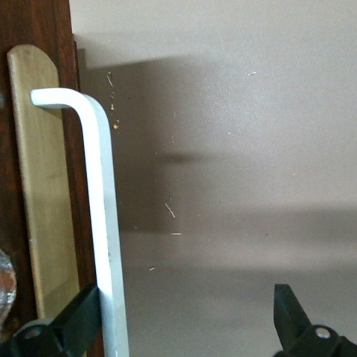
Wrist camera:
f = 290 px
> Is it an upward or downward move in the gripper's image to point at the handle at column 105, row 224?
It's up.
> Looking at this frame, should the TCP go left to align with the handle at column 105, row 224?
Yes.
> the depth at the handle at column 105, row 224?
13.3 centimetres.
